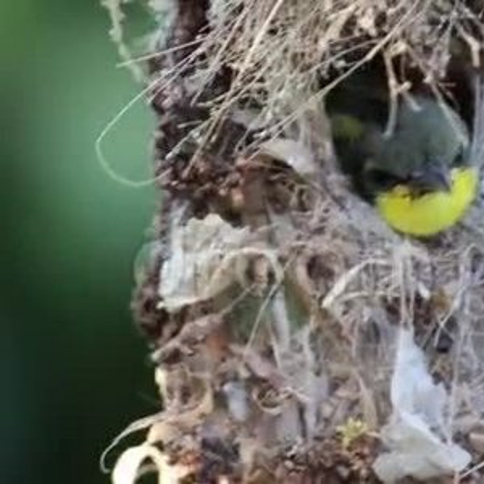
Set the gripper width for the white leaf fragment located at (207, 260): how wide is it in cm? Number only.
1.2
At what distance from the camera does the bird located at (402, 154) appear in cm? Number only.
37.6
